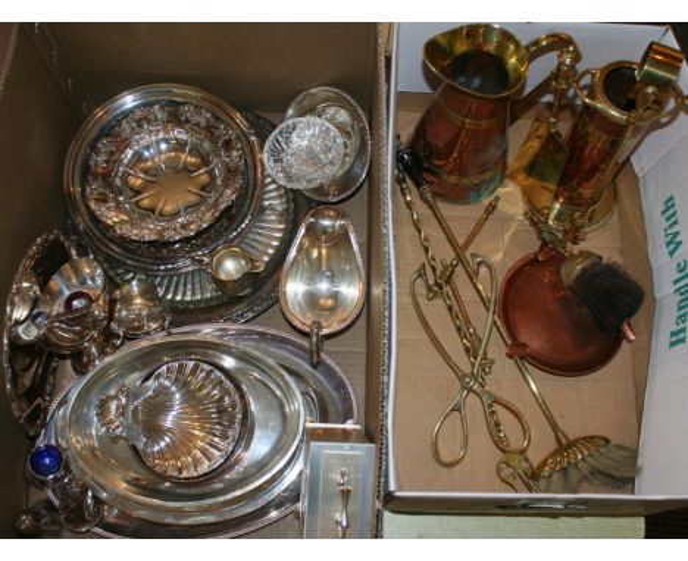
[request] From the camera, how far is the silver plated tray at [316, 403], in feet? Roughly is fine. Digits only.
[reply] 4
